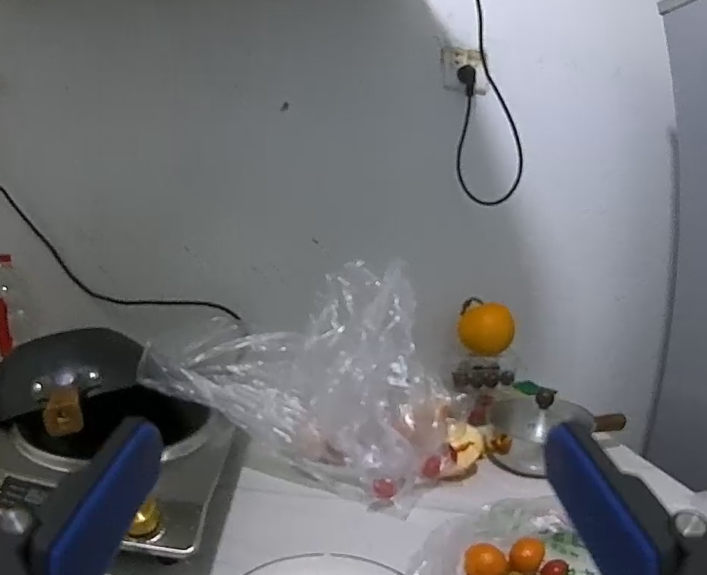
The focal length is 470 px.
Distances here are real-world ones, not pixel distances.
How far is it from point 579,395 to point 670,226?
46.1cm

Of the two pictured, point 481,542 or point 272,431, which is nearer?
point 481,542

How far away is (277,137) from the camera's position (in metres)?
0.759

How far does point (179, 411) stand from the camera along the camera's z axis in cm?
52.4

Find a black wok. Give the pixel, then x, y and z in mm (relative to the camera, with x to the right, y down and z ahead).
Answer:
(104,402), at (-303, 139, 491)

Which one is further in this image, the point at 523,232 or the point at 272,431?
the point at 523,232

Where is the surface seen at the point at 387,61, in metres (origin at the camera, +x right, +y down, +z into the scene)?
(0.062, -0.412, 0.769)

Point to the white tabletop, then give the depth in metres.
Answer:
(275, 501), 0.508 metres

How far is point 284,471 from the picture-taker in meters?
0.582

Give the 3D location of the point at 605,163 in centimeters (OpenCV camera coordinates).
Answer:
(53.8, -26.6, 85.6)

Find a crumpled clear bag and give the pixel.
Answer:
[345,388]

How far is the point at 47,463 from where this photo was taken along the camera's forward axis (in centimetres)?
37.9

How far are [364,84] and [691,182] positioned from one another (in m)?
0.610

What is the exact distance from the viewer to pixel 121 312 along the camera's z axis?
74.7cm

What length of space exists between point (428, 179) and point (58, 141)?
2.266 ft

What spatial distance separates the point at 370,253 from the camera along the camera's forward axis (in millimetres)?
806

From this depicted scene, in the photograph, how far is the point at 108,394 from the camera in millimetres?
505

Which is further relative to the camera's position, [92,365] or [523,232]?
[523,232]

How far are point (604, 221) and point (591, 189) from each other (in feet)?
0.243

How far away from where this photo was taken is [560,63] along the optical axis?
2.679 feet
